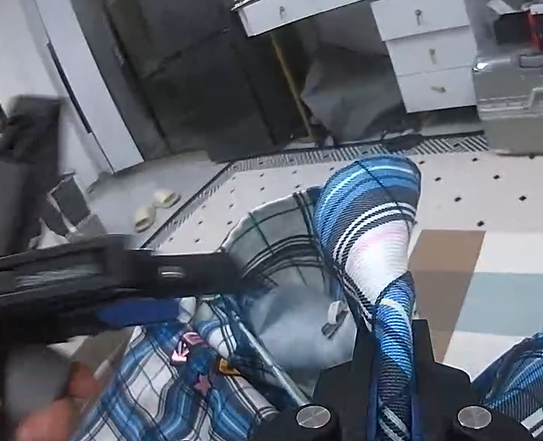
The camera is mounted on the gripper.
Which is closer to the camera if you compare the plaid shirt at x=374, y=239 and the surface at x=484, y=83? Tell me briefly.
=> the plaid shirt at x=374, y=239
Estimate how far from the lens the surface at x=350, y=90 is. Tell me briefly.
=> Somewhere near 5.6 feet.
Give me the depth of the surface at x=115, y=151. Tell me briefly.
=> About 9.5 feet.
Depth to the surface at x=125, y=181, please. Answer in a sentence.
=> Its depth is about 9.6 feet.
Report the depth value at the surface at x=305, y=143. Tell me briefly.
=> 6.4 feet.
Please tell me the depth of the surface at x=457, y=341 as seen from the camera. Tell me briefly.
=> 0.9 feet, roughly.
